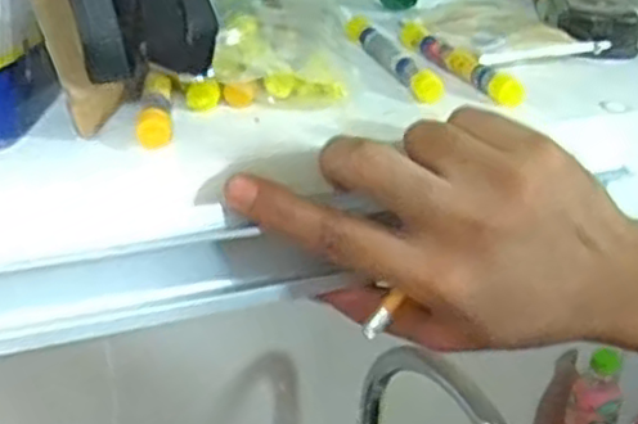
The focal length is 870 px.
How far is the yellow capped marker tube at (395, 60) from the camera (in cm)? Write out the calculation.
Edges: (350, 18), (439, 101)
Actual size ≈ 6.5 cm
Apparent size = √((439 − 350)² + (101 − 18)²) = 122 px
Distance = focal length × actual size / apparent size = 870 × 6.5 / 122 = 46.4 cm
